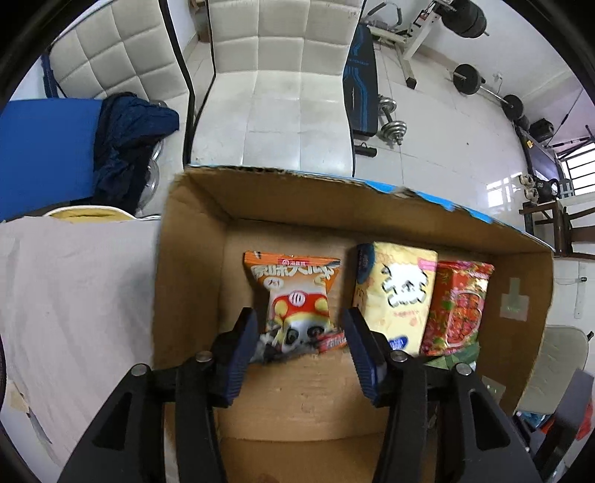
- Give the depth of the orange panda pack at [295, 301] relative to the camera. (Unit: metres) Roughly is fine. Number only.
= 0.16
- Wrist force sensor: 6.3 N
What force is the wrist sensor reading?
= The wrist force sensor reads 6.3 N.
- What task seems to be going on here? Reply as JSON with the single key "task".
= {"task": "picking packs from or placing them into a cardboard box"}
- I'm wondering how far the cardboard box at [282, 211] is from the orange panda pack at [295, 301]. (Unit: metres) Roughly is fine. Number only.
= 0.07
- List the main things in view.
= Cardboard box, colorful packs, gripper, white chairs, barbells, dumbbell, white cloth
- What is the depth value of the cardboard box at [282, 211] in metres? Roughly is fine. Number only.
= 0.16
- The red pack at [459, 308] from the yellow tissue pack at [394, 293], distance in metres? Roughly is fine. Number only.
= 0.09
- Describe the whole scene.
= A black gripper reaches over an open cardboard box that holds several colorful packs. White padded chairs stand behind the box, with a blue item and dark fabric on the left one. Barbells and other exercise equipment are on a pale tiled floor in the background.
